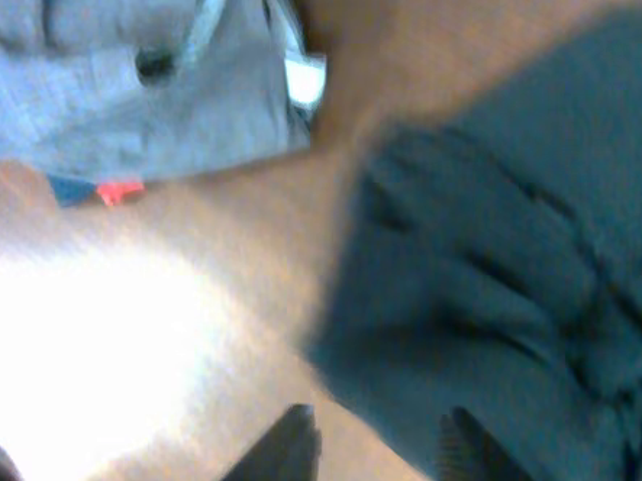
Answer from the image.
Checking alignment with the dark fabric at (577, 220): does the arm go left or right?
right
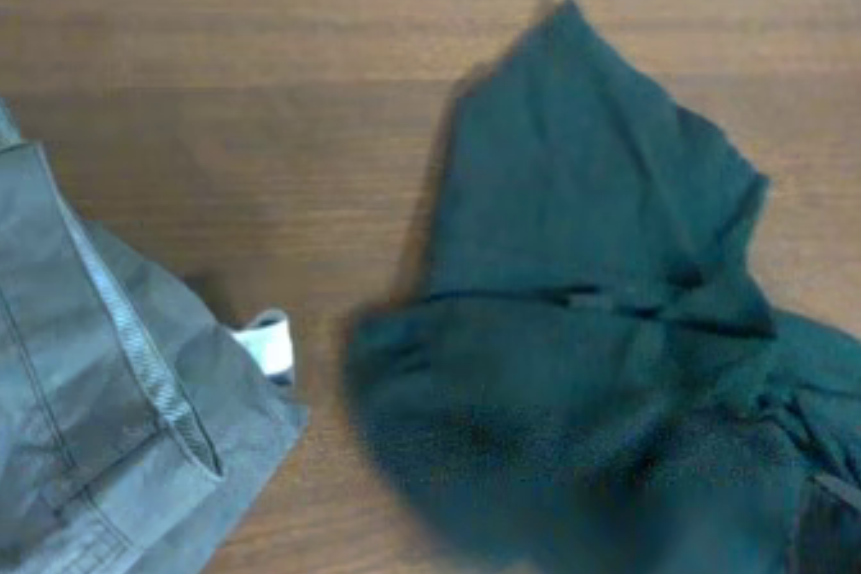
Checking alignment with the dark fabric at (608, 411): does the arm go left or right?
right
